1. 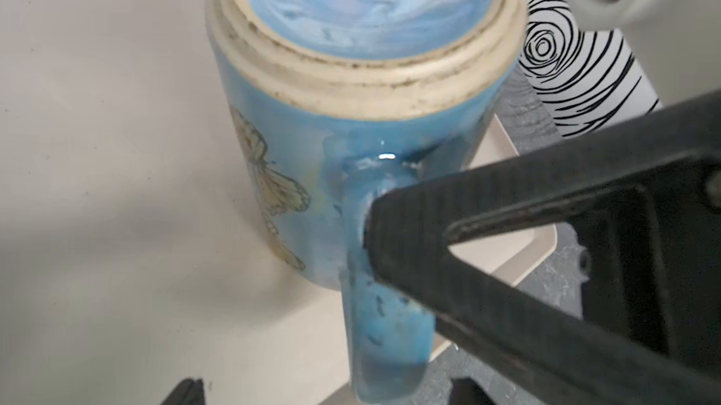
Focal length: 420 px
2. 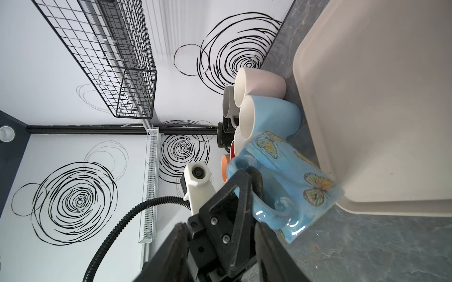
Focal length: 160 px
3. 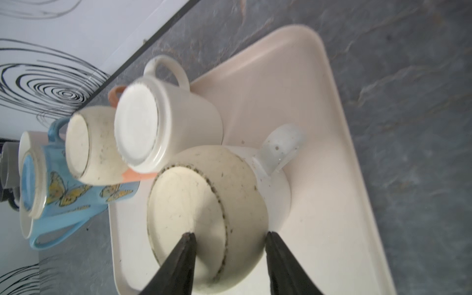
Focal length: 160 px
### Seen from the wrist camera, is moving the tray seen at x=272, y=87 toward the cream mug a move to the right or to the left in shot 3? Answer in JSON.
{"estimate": "left"}

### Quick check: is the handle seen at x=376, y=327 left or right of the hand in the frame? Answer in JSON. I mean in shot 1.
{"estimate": "right"}

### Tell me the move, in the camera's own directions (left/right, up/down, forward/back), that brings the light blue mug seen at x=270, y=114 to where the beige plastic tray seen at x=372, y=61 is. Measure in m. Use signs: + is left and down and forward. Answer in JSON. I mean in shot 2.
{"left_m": -0.091, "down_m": -0.044, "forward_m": -0.094}

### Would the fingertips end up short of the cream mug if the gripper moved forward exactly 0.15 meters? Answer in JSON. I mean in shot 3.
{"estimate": false}

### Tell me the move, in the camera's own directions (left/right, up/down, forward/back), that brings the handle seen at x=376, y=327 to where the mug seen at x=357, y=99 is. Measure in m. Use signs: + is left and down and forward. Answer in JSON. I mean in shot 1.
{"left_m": 0.004, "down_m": -0.044, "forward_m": 0.000}

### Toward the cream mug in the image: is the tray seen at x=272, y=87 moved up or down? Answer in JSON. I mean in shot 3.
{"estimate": "down"}

